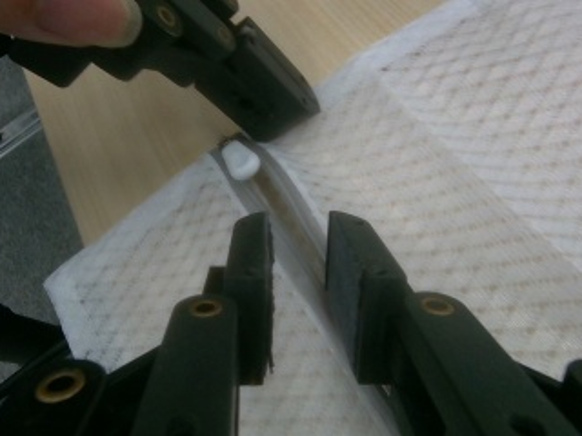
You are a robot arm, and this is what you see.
what depth is the point at (461, 24) at
Reply in plain English.
I'd estimate 15.1 cm.

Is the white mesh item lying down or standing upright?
Lying down

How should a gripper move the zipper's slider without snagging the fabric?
Hold the fabric steady near the end of the zipper and pull the slider gently along its track.

Give me the range from the camera to the point at (250, 64). Reply in plain English.
Approximately 11.6 cm.

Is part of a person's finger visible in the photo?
Yes, a fingertip is visible near the top left corner.

Less than 9.6 cm from the camera: is that where the point at (144, 222) is? Write 1 for yes and 0 for no.
0

depth of the zipper tape seen at (288, 206)
Reply in plain English.
The camera is 14.2 cm from the zipper tape seen at (288, 206).

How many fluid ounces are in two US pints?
There are 32 US fluid ounces in two US pints.

